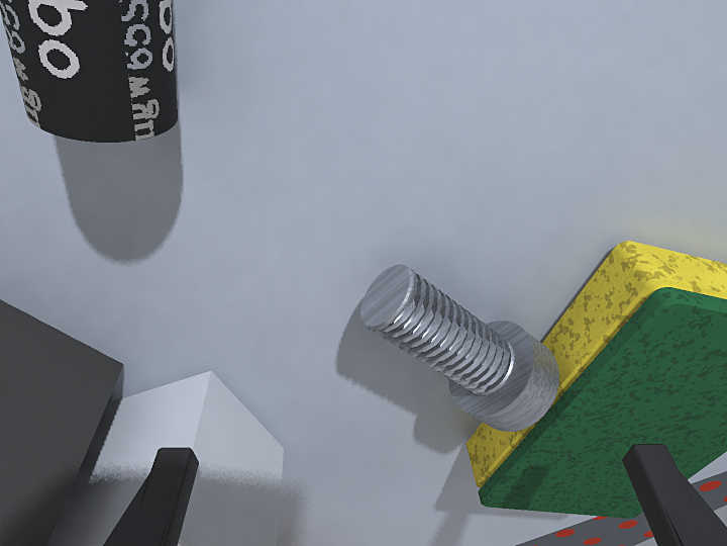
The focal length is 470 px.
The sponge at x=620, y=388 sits 136 mm from the camera.
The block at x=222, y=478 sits 147 mm from the camera.
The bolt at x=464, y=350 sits 128 mm from the camera.
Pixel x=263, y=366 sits 162 mm from the camera.
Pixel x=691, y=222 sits 134 mm from the camera.
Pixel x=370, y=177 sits 119 mm from the camera.
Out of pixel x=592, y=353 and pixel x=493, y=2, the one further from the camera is pixel x=592, y=353.
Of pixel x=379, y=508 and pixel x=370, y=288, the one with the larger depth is pixel x=379, y=508.
